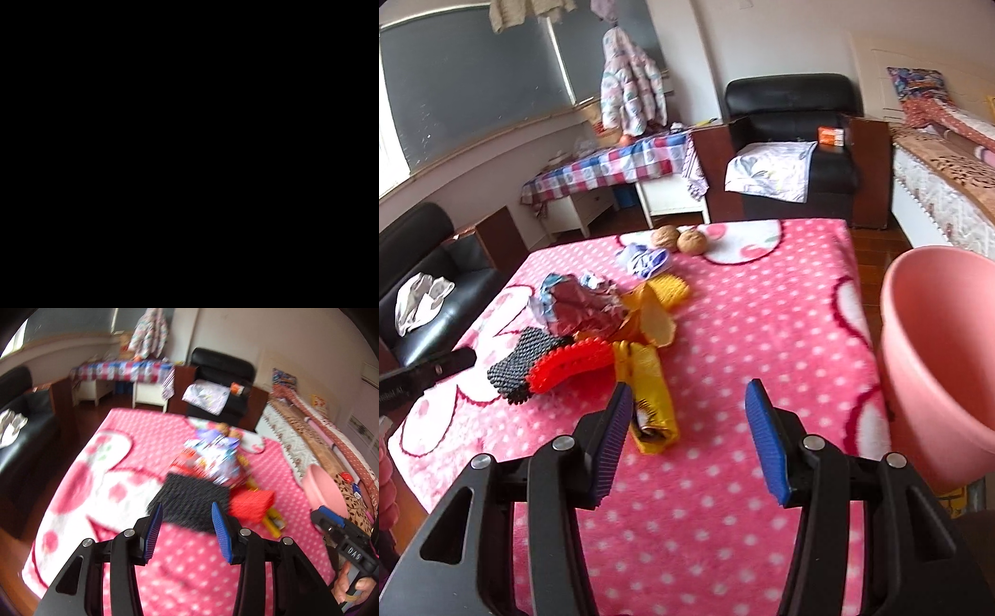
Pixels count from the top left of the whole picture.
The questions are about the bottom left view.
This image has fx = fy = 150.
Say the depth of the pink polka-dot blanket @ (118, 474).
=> Around 0.221m.
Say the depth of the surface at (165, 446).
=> Around 0.295m.
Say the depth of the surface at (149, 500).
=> Around 0.201m.
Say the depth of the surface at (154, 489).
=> Around 0.217m.
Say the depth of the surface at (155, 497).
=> Around 0.189m.
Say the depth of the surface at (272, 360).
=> Around 1.242m.
